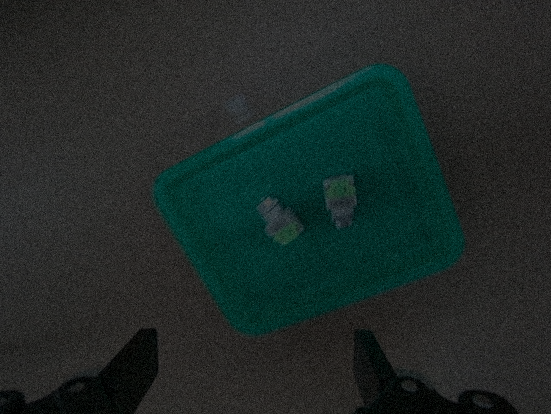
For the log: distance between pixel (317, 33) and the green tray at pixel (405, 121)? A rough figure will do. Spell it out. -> fourteen centimetres
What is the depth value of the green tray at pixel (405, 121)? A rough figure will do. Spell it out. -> thirty-seven centimetres
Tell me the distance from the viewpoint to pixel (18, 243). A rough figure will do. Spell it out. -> fifty-one centimetres
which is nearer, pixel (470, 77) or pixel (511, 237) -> pixel (470, 77)
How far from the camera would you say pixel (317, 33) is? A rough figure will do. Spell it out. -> thirty-seven centimetres
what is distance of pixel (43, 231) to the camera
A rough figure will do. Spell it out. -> forty-nine centimetres
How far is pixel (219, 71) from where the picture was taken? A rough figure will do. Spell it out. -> thirty-nine centimetres
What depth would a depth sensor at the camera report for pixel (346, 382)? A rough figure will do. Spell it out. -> fifty-four centimetres
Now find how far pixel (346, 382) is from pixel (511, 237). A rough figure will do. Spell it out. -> thirty-three centimetres
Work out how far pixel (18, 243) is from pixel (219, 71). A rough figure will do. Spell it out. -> forty-one centimetres
